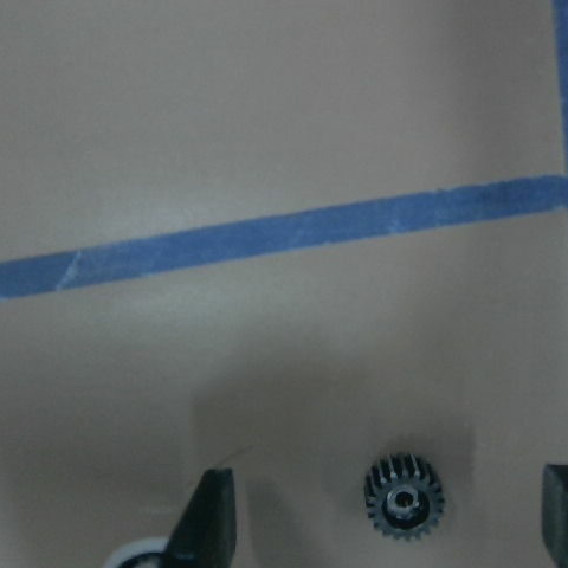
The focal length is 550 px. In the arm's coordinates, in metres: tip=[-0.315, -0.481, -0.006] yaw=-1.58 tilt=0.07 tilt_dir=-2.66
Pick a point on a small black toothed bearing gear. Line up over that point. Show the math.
Small black toothed bearing gear: at (404, 490)
Where the gripper would land: (385, 482)
Gap right in the picture ~ 0.005 m
Gap up in the picture ~ 0.000 m
Picture right, in the arm's axes = (cos(yaw), sin(yaw)) = (cos(-1.58), sin(-1.58)) = (-0.009, -1.000)
Picture up, in the arm's axes = (-sin(yaw), cos(yaw)) = (1.000, -0.009)
Move = gap right * picture right + gap up * picture up = 0.005 * (-0.009, -1.000) + 0.000 * (1.000, -0.009) = (0.000, -0.005) m
New position = tip + move = (-0.315, -0.481) + (0.000, -0.005) = (-0.315, -0.486) m
Length of the move = sqrt(0.000**2 + (-0.005)**2) = 0.005 m
Lined up before the move (within 0.02 m)? 0.005 < 0.02, so yes
